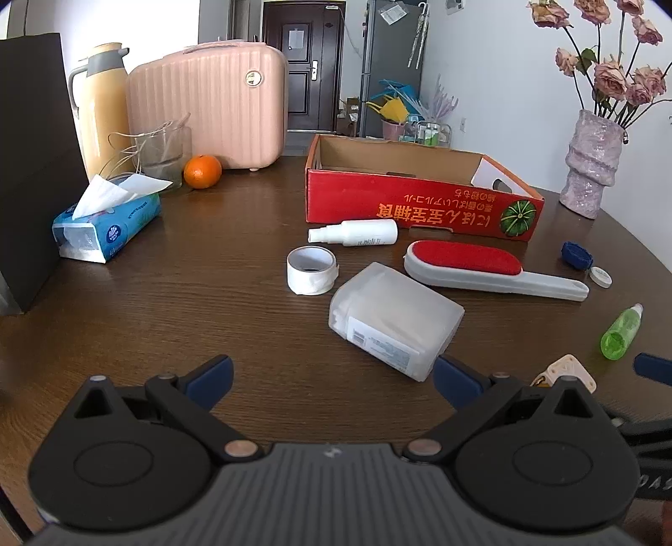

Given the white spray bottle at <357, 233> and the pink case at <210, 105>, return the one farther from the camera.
pink case
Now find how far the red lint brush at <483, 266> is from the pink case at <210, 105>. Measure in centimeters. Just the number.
48.4
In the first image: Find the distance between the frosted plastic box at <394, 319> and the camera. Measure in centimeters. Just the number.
20.7
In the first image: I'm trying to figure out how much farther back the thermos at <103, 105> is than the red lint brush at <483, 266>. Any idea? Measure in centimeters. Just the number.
13.7
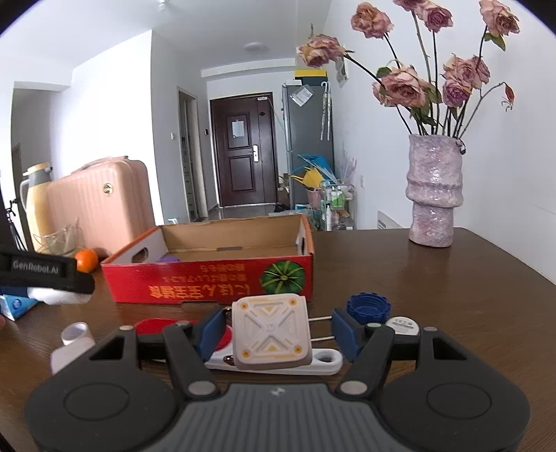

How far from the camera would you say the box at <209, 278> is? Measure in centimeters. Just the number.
33.5
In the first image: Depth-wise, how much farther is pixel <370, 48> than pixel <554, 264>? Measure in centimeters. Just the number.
195.6
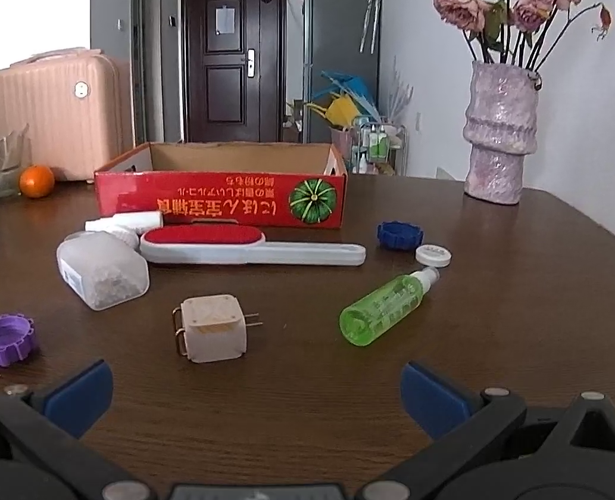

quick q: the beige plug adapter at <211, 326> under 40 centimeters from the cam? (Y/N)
Y.
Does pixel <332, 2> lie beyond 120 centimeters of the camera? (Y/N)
Y.
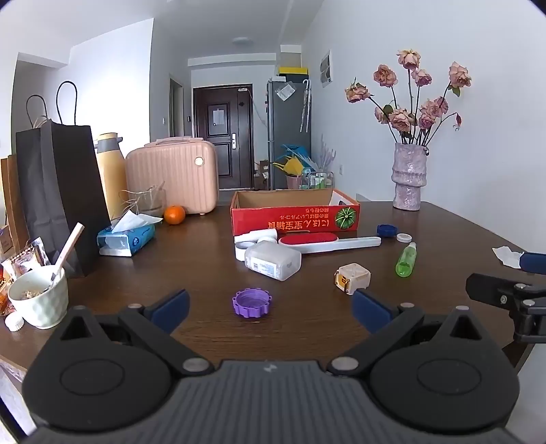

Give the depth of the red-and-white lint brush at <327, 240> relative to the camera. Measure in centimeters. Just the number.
51.8
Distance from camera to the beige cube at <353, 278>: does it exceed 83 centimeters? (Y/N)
N.
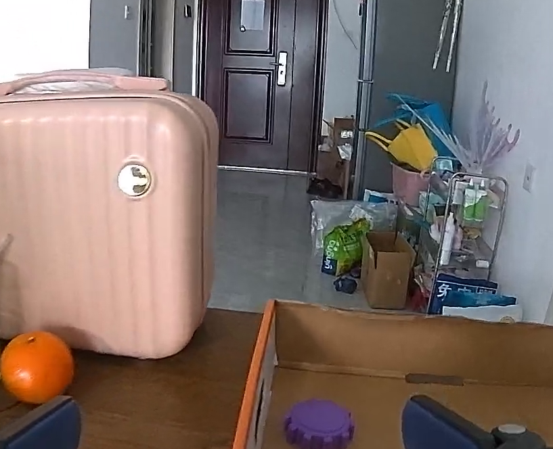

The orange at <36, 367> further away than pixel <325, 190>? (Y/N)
N.
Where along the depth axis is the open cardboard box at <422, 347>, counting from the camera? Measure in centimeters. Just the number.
43.7
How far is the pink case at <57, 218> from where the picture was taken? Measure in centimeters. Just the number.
38.8
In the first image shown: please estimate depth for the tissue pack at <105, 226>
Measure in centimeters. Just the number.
28.4
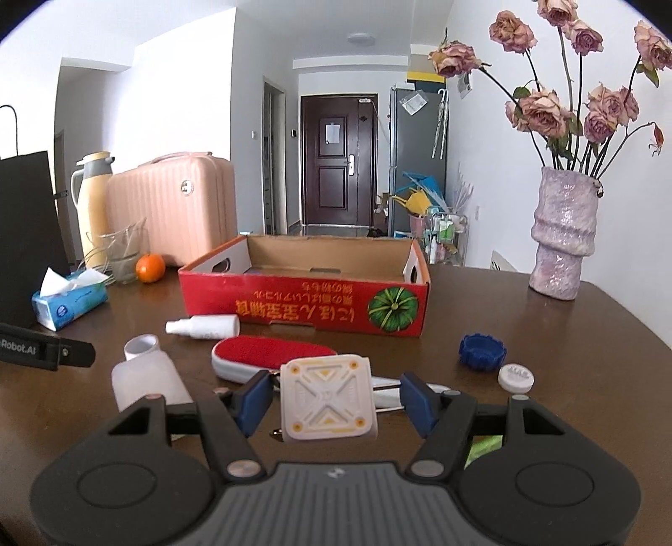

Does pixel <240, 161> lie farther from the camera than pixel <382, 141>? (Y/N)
N.
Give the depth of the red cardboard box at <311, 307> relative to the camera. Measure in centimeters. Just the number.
37.3
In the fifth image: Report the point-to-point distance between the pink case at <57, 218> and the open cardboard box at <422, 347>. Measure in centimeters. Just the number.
33.7
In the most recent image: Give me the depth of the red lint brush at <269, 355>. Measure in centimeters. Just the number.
28.5
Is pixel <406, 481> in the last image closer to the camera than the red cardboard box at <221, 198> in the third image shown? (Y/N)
Y.
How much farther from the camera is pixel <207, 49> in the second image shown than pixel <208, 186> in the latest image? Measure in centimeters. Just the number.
228.4
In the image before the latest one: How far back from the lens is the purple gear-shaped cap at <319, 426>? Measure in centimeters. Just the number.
35.2
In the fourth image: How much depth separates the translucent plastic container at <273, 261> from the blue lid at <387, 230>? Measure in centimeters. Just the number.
16.5
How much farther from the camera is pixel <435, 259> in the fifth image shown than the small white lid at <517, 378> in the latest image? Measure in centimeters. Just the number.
174.6
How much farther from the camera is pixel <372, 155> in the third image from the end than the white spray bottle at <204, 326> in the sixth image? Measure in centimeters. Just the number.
118.0
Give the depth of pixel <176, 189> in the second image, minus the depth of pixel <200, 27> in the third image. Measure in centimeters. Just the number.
-129.8
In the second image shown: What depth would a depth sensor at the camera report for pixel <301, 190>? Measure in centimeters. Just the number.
299.6
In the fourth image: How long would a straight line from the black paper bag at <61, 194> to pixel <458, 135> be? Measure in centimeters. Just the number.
120.0
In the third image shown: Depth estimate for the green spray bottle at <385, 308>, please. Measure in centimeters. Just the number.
33.8
